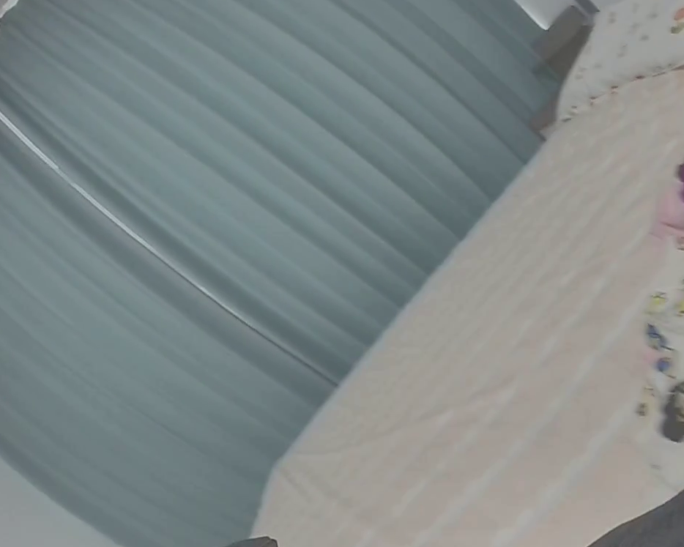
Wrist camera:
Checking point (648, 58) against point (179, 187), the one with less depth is point (648, 58).
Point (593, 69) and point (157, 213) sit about 5.2 ft from each other.
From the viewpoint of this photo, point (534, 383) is 1.2 ft away.
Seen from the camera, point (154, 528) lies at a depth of 5.7 ft.
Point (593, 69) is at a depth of 2.8 ft.
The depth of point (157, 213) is 5.1 ft.
